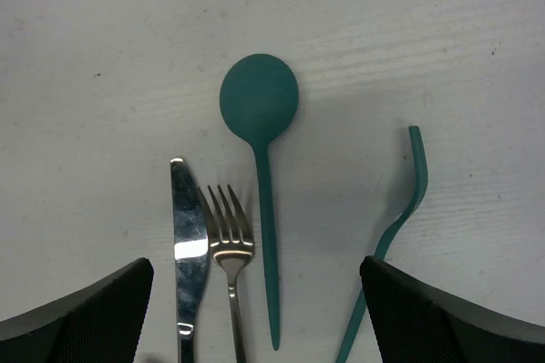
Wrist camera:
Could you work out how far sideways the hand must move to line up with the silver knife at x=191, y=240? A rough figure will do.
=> Left 41 millimetres
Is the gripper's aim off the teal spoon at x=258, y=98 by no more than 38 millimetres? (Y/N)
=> Y
